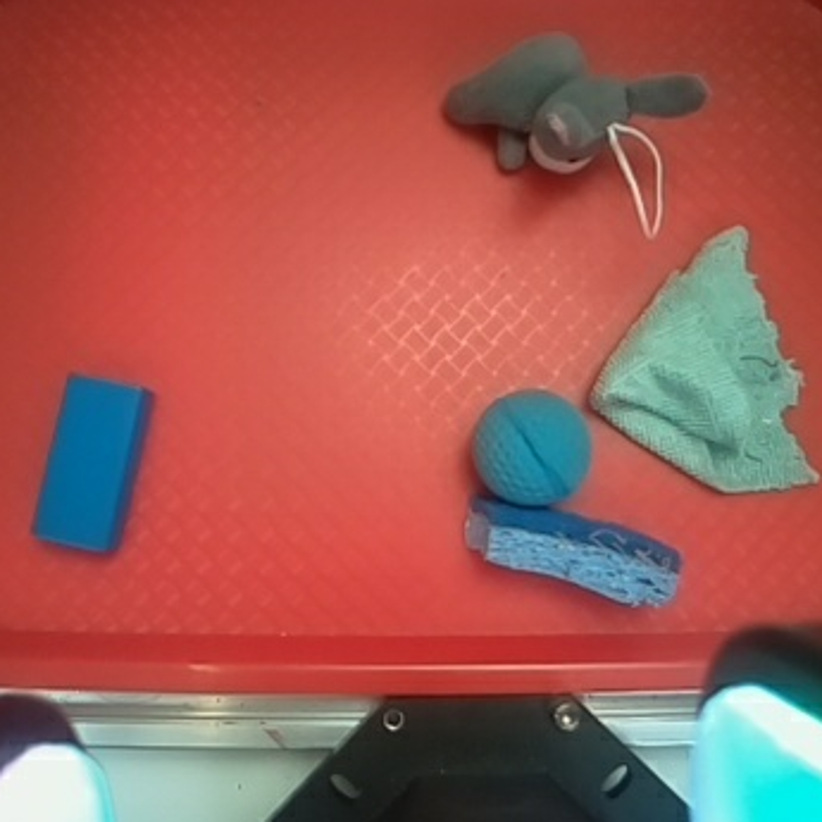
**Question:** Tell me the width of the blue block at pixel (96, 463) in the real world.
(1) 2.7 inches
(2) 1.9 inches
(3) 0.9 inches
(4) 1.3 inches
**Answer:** (4) 1.3 inches

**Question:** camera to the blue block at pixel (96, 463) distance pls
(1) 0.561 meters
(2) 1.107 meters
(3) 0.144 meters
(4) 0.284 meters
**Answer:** (4) 0.284 meters

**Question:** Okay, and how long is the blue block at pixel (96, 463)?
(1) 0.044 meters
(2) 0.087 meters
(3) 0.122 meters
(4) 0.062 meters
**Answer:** (4) 0.062 meters

